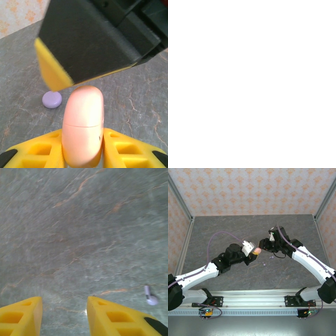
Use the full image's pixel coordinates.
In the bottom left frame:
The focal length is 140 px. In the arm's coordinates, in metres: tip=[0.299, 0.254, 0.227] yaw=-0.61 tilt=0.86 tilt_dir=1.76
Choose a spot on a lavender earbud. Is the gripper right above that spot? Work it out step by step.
Lavender earbud: at (150, 296)
Where the gripper would land: (135, 278)
Error right in the image ≈ 0.024 m
Error up in the image ≈ -0.029 m
Image right, in the arm's axes = (cos(yaw), sin(yaw)) = (cos(-0.61), sin(-0.61)) = (0.820, -0.573)
Image up, in the arm's axes = (-sin(yaw), cos(yaw)) = (0.573, 0.820)
Move = error right · image right + error up · image up = 0.024 · (0.820, -0.573) + (-0.029) · (0.573, 0.820) = (0.003, -0.038) m
Target = tip + move = (0.299, 0.254) + (0.003, -0.038) = (0.302, 0.216) m
Length of the move = √(0.003² + (-0.038)²) = 0.038 m
Lined up (within 0.02 m)? 0.038 ≥ 0.02, so no
